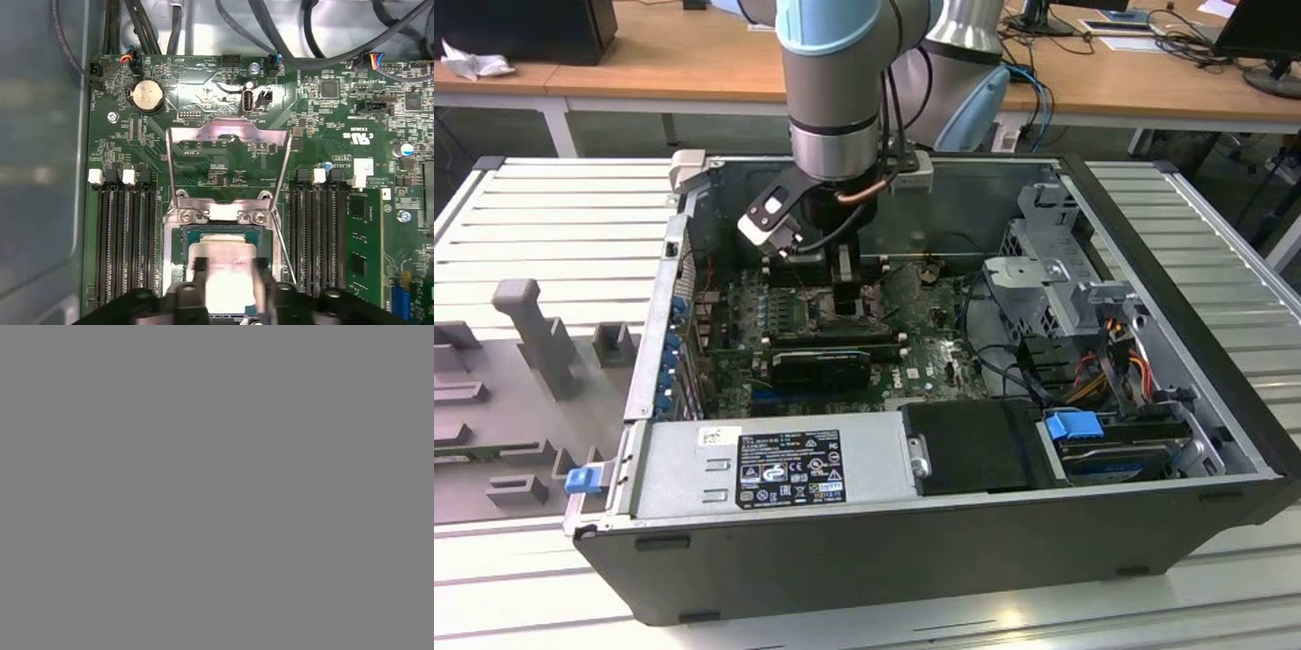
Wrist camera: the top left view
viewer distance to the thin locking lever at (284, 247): 17.3 cm
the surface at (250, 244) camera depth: 16.0 cm
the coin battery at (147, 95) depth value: 17.5 cm
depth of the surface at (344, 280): 16.8 cm
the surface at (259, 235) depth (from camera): 16.6 cm
